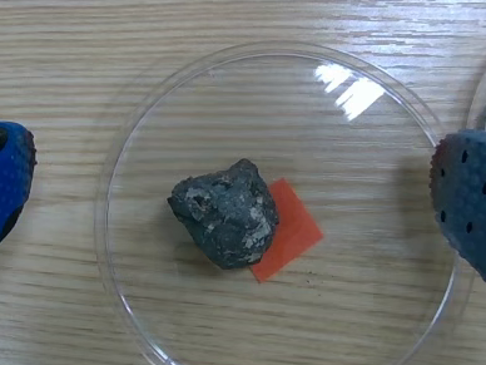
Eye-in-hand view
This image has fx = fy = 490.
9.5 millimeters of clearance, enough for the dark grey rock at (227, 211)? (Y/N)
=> N.
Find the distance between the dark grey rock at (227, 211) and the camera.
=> It's about 4.6 inches away.
